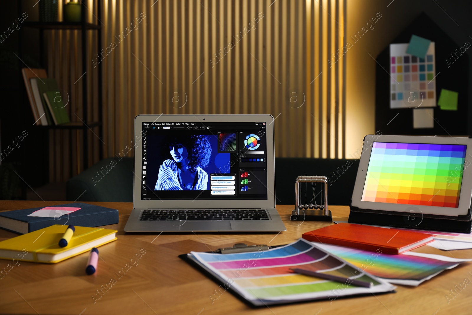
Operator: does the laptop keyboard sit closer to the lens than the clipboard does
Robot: No.
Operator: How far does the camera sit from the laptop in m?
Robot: 1.41 m.
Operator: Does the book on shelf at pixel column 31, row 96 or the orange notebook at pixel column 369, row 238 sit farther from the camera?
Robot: The book on shelf.
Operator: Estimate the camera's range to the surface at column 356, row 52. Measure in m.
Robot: 2.62 m.
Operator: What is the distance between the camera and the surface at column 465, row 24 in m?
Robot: 2.60 m.
